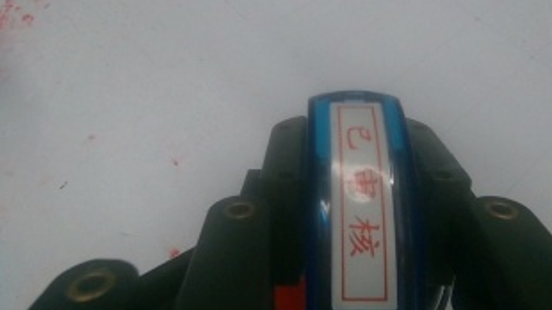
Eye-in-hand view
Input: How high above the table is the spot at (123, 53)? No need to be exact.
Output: 0 mm
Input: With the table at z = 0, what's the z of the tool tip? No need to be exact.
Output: 30 mm
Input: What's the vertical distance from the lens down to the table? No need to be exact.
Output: 132 mm
